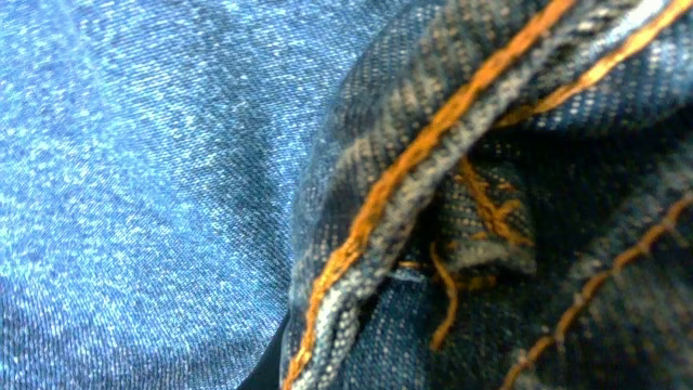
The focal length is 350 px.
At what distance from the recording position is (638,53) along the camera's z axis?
0.06 m

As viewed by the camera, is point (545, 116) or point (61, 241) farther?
point (61, 241)

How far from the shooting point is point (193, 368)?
4.36 inches

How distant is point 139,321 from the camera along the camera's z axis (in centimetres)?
10.8

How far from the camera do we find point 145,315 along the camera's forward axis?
0.11 meters

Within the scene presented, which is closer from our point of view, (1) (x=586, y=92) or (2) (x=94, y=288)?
(1) (x=586, y=92)

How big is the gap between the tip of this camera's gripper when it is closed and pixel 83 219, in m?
0.08

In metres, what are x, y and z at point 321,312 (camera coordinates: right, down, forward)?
(-0.004, 0.023, 0.067)

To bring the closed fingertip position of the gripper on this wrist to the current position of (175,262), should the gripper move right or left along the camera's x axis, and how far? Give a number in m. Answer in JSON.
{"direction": "left", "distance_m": 0.051}

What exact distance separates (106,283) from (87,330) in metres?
0.02

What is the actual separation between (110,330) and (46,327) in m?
0.02

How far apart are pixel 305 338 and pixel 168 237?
0.06 meters

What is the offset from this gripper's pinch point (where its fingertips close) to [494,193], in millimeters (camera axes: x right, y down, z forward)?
(31, -35, -24)

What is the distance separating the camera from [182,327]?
0.357ft

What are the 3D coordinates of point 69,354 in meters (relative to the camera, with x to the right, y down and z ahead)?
(-0.084, 0.050, 0.107)

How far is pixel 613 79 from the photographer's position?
2.49 inches

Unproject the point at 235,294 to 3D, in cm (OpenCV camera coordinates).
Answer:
(-3.2, 3.0, 10.5)

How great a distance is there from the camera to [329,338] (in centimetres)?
6.8

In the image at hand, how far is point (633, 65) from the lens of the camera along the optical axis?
62 mm

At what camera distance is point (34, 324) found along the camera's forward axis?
0.11 m

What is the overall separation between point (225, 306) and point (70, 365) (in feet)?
0.17

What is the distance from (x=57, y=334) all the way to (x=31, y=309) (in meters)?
0.01

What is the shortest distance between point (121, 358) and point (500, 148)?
12.4cm

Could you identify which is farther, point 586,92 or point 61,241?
point 61,241
